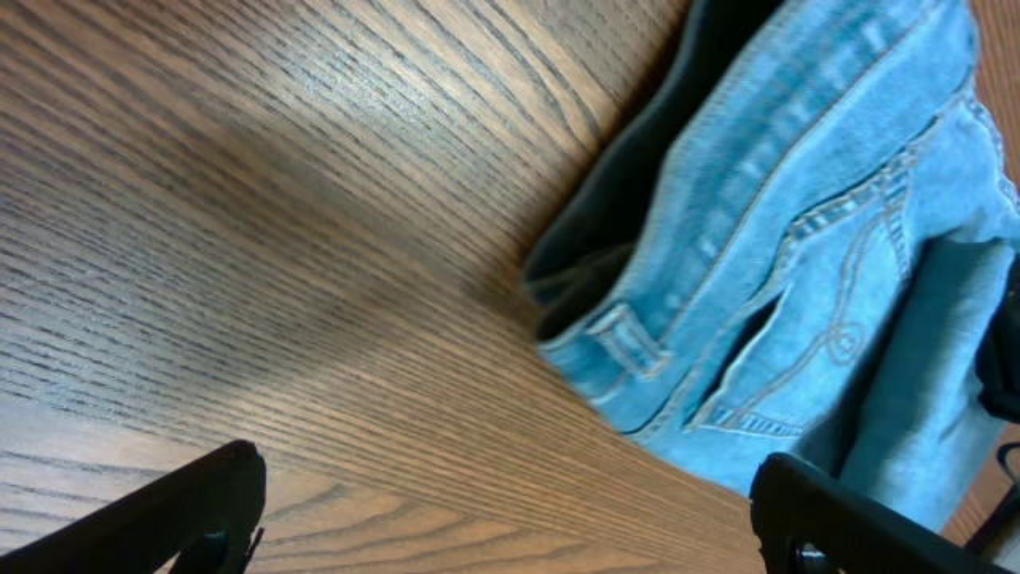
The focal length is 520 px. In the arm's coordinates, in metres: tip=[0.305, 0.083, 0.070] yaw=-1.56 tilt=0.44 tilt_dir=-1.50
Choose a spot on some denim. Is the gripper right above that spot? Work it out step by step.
Denim: pixel (767, 268)
Going straight down, the gripper lands at: (395, 294)
Offset right in the picture ≈ 0.138 m
Offset up in the picture ≈ -0.005 m, after correcting for the viewing angle (in raw pixels, the point is above the landing spot)
Picture right, in the arm's axes = (cos(yaw), sin(yaw)) = (cos(-1.56), sin(-1.56)) = (0.011, -1.000)
Picture up, in the arm's axes = (-sin(yaw), cos(yaw)) = (1.000, 0.011)
Move = offset right × picture right + offset up × picture up = 0.138 × (0.011, -1.000) + (-0.005) × (1.000, 0.011) = (-0.003, -0.138) m
Target = tip + move = (0.305, 0.083) + (-0.003, -0.138) = (0.302, -0.055) m
Length of the move = √((-0.003)² + (-0.138)²) = 0.138 m
Lined up (within 0.02 m)? 0.138 ≥ 0.02, so no
